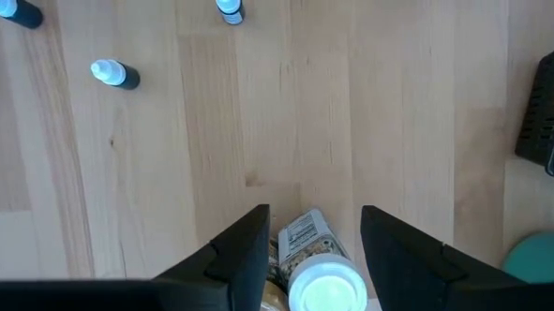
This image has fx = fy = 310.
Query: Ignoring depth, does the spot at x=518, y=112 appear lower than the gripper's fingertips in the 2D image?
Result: No.
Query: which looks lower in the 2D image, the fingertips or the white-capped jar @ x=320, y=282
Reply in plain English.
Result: In the 2D image, the white-capped jar @ x=320, y=282 appears lower than the fingertips.
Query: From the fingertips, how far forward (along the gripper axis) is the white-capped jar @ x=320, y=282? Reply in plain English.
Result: Only counting the approach direction, the white-capped jar @ x=320, y=282 is forward of the fingertip plane by 3.9 centimeters.
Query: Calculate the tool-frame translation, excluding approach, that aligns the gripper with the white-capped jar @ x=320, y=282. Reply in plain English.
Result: The in-plane displacement from the gripper axis to the white-capped jar @ x=320, y=282 amounts to 0.6 centimeters to the right and 6.3 centimeters down.
